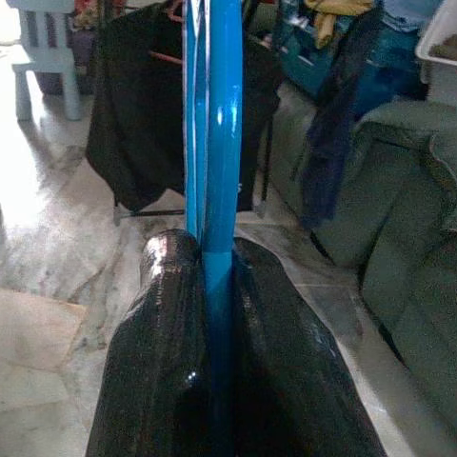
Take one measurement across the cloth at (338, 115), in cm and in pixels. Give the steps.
Real span ≈ 7.5 cm
Edges: (317, 110), (352, 119)
Span in pixels = √((352 − 317)² + (119 − 110)²) = 36 px
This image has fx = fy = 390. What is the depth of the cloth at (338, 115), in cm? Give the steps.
Distance from the camera = focal length × real span / span in pixels = 390 × 7.5 / 36 = 81.2 cm
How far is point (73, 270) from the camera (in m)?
1.08
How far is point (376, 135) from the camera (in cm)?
95.7
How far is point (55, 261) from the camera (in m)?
1.09
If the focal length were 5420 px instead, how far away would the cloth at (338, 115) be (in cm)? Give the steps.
Distance from the camera = focal length × real span / span in pixels = 5420 × 7.5 / 36 = 1129.2 cm
